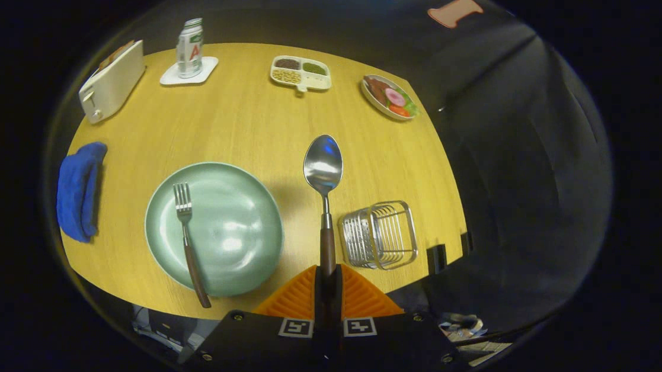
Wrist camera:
(1) Based on this photo, what's the distance between pixel (x=427, y=253) and the wooden table @ (x=243, y=125)? Don't use digits.
Solution: fifty centimetres
(2) Please report the distance between the lens and the white coaster @ (x=206, y=73). Don't use digits.
Solution: thirty centimetres
(3) Depth to the wooden table @ (x=243, y=125), please. Don't use digits.
Solution: thirty-two centimetres
(4) What's the depth to the fork @ (x=188, y=237)? Don't use digits.
Solution: twenty centimetres
(5) Between the green plate @ (x=243, y=208) and the spoon @ (x=323, y=189), which is further from where the shot was taken?
Solution: the green plate
